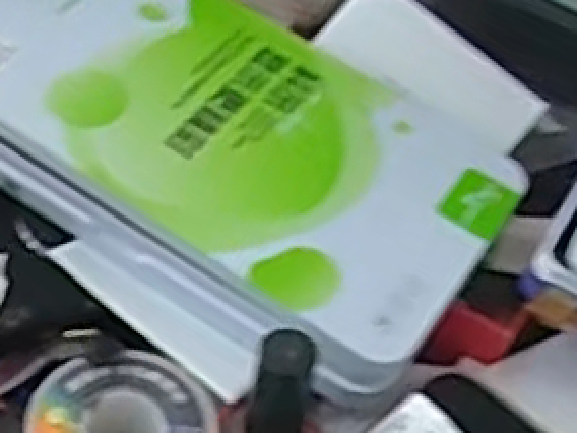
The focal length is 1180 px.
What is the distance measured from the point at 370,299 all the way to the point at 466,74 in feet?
0.385

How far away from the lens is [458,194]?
39.0 cm

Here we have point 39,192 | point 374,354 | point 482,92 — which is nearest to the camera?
point 374,354

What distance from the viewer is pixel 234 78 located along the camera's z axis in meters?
0.403

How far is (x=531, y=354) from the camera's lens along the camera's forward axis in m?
0.397

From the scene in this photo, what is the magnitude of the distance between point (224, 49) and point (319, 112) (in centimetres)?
4.1

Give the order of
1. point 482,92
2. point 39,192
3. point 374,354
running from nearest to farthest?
point 374,354, point 39,192, point 482,92

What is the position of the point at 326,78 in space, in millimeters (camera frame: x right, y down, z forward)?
(13, -48, 414)

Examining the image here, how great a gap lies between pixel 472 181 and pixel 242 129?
0.253 feet

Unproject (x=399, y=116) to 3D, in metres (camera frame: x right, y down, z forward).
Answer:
(0.037, -0.034, 0.408)

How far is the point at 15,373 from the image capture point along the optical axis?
365mm

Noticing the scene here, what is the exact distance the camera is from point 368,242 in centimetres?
36.8

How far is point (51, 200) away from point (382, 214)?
10.7cm

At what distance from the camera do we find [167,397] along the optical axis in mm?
347

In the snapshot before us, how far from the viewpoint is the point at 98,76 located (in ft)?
1.269

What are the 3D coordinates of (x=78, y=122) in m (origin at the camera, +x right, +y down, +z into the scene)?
(-0.066, -0.029, 0.370)

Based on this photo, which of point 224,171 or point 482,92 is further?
point 482,92

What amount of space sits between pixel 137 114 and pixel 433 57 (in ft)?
0.388

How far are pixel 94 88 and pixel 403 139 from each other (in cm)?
10.4

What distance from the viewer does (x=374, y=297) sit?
1.167ft

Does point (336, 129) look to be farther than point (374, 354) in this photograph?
Yes

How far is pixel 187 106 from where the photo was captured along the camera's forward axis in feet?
1.276

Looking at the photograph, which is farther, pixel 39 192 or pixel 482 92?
pixel 482 92
